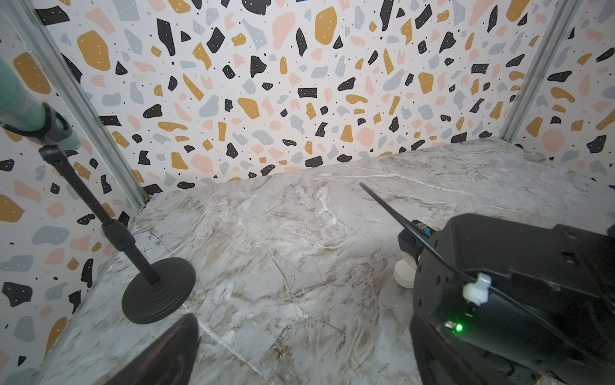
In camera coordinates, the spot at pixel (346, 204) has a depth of 20.7 inches.
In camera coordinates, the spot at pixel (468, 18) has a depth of 21.3 inches.
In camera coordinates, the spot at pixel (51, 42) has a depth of 17.0 inches.
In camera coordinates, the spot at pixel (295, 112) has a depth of 23.6 inches.
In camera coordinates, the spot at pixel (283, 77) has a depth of 21.5 inches.
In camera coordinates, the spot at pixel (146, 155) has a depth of 23.2 inches.
